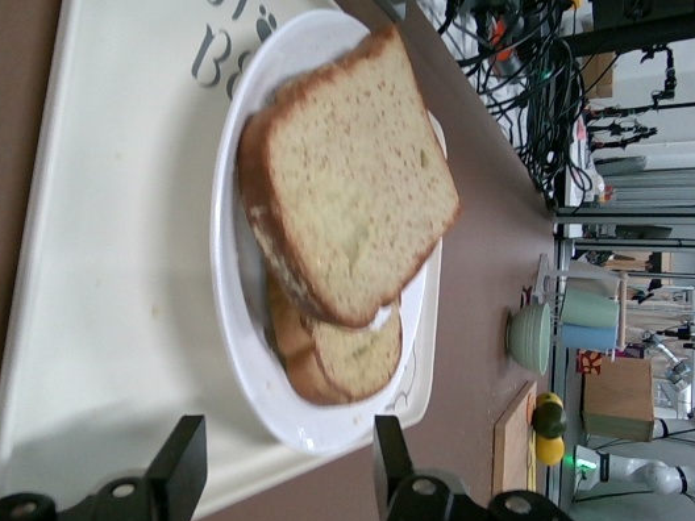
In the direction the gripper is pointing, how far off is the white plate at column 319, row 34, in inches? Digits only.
3.6
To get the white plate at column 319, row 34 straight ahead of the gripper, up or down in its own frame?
up
